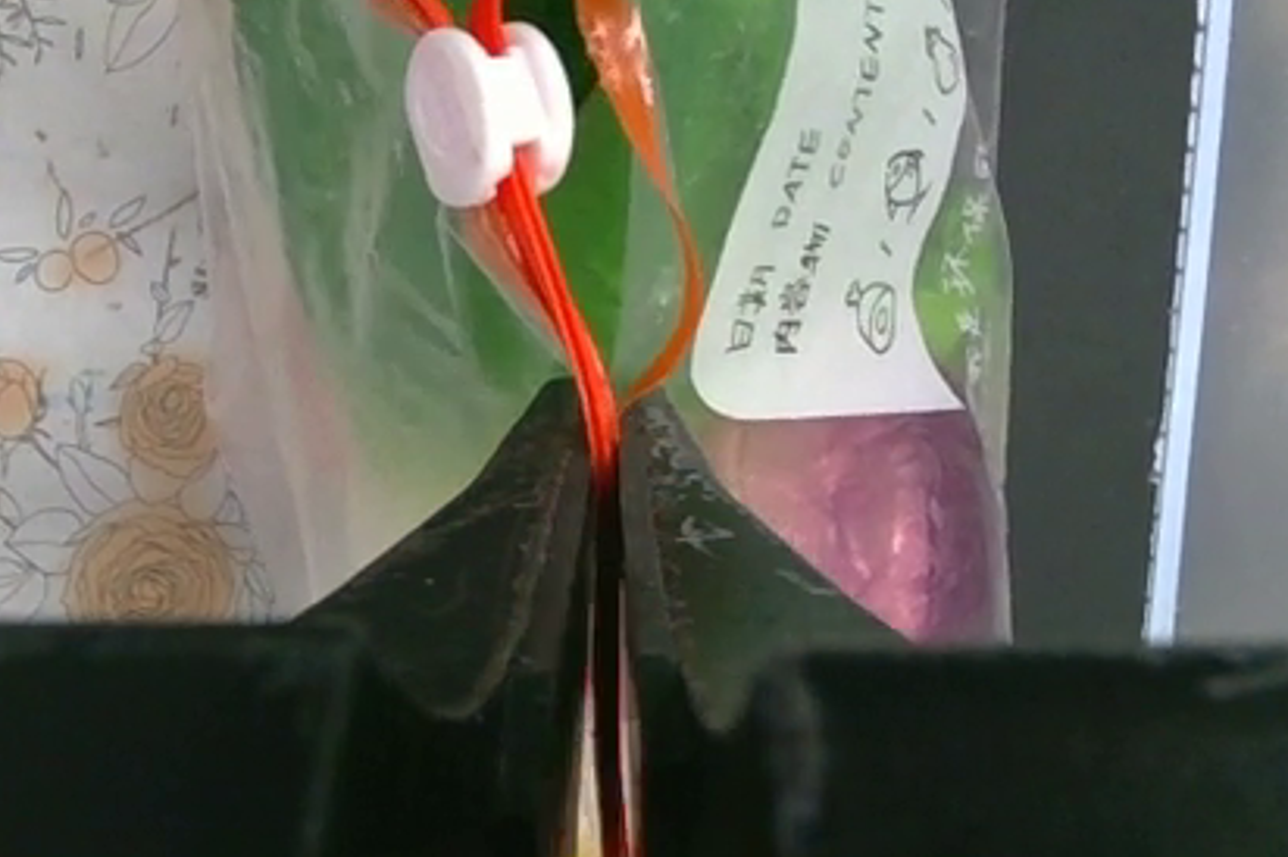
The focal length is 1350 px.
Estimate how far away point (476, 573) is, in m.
0.090
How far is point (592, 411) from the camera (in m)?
0.128
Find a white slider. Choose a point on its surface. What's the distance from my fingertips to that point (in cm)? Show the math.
Where the fingertips would meet: at (602, 412), depth: about 14.9 cm
White slider: at (492, 111), depth: about 12.6 cm
Forward = object depth - fingertip depth = 12.6 - 14.9 = -2.3 cm
Right of the fingertips: about -1.0 cm
Down from the fingertips: about -3.1 cm
Total distance = sqrt(forward^2 + right^2 + down^2) = sqrt((-2.3)^2 + (-1.0)^2 + (-3.1)^2) = 4.0 cm
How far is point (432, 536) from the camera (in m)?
0.097
